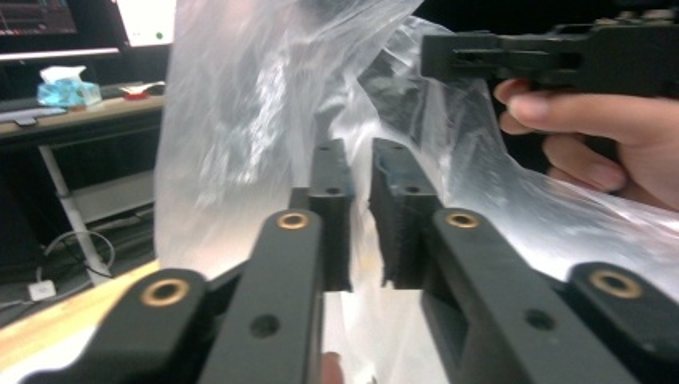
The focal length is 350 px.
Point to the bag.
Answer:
(241, 120)

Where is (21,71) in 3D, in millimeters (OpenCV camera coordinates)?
(-1097, -419, 1192)

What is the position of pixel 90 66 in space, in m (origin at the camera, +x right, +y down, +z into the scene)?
(-0.929, -0.470, 1.283)

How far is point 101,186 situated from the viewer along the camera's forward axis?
4.702 ft

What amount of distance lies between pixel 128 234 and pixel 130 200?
1.131ft

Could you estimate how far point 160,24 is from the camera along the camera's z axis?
139.6cm

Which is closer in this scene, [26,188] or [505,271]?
[505,271]

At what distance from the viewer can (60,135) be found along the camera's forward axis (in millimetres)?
832

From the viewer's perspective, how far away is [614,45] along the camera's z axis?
0.154 meters

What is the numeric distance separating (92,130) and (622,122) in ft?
3.413

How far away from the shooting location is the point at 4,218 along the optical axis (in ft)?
4.236

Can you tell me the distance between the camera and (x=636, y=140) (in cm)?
16.1

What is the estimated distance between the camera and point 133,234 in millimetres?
1789

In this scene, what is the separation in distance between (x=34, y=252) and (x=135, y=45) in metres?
0.918

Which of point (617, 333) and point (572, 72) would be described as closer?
point (617, 333)

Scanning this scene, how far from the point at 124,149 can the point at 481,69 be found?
1.625m

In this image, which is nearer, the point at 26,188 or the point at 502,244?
the point at 502,244

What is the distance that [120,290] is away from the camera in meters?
0.414
